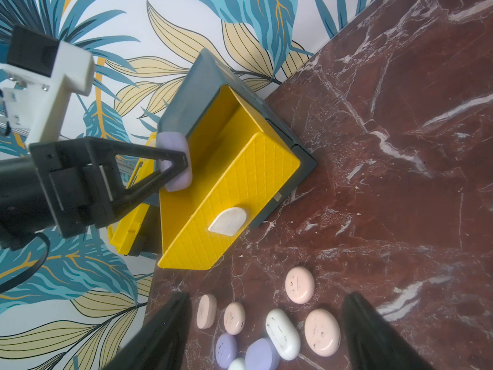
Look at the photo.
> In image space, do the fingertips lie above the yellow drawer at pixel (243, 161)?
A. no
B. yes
A. no
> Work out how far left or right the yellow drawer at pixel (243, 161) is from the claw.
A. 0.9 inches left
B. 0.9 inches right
A. 0.9 inches left
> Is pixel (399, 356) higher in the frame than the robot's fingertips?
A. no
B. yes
A. no
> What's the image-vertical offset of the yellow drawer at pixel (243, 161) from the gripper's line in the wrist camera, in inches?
0.3 inches up
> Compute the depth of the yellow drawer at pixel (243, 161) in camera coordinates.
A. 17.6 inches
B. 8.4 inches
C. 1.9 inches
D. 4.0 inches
B. 8.4 inches
